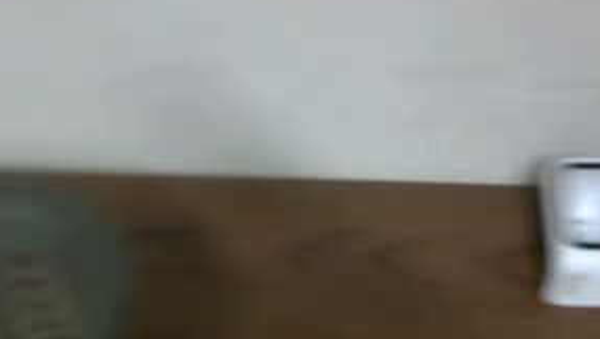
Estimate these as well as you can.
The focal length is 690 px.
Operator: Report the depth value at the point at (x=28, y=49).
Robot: about 62.0 cm
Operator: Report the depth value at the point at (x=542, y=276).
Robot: about 64.5 cm
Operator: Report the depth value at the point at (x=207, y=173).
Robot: about 72.2 cm
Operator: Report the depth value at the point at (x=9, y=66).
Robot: about 63.3 cm
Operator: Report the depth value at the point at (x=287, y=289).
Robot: about 64.1 cm
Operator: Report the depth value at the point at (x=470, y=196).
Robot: about 71.3 cm
